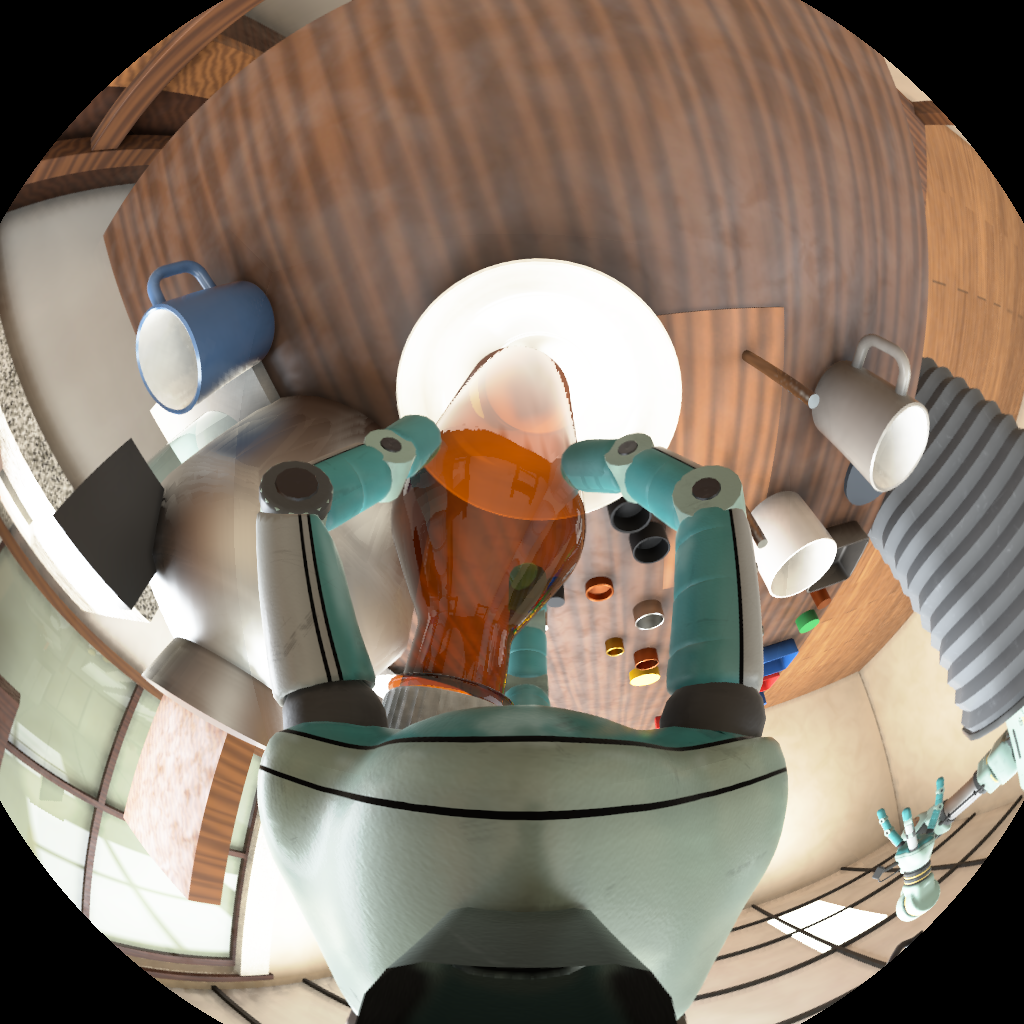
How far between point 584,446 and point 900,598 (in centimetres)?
402.0

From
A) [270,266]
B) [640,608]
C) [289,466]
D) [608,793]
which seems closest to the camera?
[608,793]

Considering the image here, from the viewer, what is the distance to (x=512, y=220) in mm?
179

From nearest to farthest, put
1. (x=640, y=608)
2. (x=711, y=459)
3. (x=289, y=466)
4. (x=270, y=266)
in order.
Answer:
(x=289, y=466)
(x=270, y=266)
(x=711, y=459)
(x=640, y=608)

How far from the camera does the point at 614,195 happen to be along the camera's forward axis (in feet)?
0.529

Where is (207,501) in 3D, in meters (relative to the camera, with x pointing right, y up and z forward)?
(-0.181, 0.006, 0.156)

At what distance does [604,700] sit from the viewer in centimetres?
67.5

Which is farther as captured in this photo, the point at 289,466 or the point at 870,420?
the point at 870,420

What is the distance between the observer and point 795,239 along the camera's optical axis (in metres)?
0.151

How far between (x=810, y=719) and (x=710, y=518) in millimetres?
5428

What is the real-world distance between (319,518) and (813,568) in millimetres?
447

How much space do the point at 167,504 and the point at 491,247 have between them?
27.8 cm

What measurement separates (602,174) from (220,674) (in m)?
0.399

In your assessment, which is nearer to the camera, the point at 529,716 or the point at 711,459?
the point at 529,716

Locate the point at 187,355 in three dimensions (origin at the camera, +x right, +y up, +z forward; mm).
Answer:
(-276, 133, 190)

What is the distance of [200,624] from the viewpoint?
5.92 inches

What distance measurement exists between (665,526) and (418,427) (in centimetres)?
30.3

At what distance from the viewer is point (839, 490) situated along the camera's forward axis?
0.296 m

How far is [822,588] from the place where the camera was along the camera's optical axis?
35.6 cm

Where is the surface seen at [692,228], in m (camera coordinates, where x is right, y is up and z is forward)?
(0.126, 0.197, 0.168)

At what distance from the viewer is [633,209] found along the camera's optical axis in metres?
0.166

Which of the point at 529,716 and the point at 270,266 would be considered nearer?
the point at 529,716

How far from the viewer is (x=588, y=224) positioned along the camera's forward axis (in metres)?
0.178
